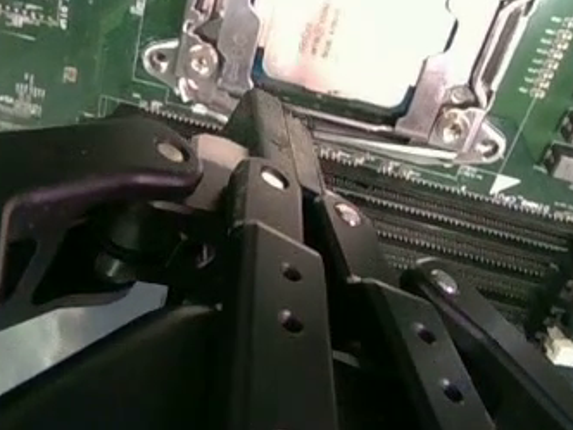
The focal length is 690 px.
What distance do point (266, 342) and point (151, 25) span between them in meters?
0.13

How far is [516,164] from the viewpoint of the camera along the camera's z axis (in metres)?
0.20

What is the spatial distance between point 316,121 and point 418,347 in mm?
109

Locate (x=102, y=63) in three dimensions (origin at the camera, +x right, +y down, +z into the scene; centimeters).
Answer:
(-5.3, -4.4, 19.1)

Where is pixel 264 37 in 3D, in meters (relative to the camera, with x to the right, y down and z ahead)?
(-0.006, -0.047, 0.177)

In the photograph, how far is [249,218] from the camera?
10.6cm

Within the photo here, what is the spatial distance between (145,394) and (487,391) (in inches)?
2.35

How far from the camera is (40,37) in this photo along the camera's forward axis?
7.42 inches

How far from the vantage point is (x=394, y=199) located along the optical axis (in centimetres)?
20.6

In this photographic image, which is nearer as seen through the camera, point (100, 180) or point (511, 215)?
point (100, 180)

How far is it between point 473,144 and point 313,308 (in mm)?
118

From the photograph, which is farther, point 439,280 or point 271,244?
point 439,280

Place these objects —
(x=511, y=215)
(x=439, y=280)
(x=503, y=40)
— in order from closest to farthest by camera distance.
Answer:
(x=439, y=280) < (x=503, y=40) < (x=511, y=215)

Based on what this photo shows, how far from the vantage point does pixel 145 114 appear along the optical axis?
0.651 ft

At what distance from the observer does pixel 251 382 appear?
7.2cm

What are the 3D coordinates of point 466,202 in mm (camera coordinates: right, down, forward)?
(52, -4, 204)

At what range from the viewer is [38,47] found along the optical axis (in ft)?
0.62

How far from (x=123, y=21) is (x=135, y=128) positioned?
3.38 inches

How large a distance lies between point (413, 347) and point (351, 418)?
1.3 cm

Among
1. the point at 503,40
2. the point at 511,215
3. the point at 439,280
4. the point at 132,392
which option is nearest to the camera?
the point at 132,392

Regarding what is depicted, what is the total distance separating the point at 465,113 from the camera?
7.29 inches

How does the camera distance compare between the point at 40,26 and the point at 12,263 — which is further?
the point at 40,26

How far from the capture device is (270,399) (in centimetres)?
7.2
